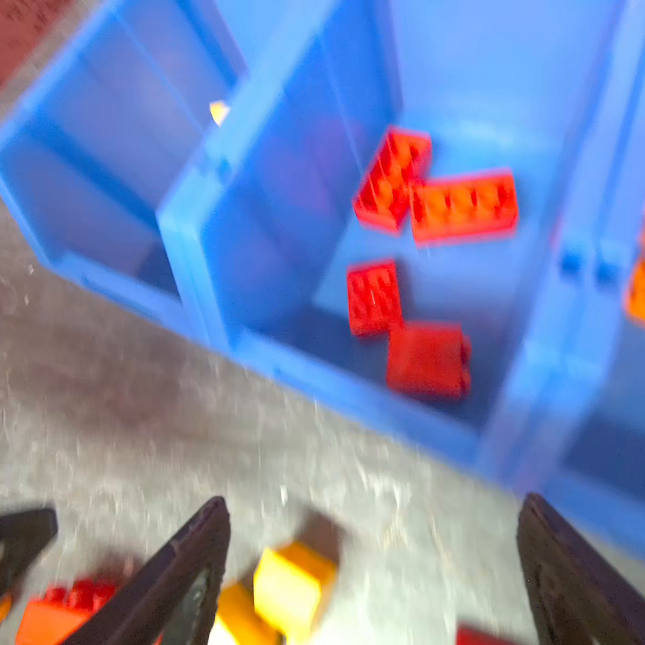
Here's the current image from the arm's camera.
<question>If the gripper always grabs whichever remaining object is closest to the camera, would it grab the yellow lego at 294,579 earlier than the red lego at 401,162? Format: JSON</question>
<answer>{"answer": "yes"}</answer>
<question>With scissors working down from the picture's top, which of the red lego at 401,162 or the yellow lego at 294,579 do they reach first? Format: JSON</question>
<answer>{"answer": "the red lego"}</answer>
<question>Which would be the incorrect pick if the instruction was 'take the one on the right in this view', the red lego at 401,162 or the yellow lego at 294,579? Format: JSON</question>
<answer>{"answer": "the yellow lego"}</answer>
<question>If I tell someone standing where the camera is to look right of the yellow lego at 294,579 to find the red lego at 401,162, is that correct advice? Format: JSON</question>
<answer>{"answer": "yes"}</answer>
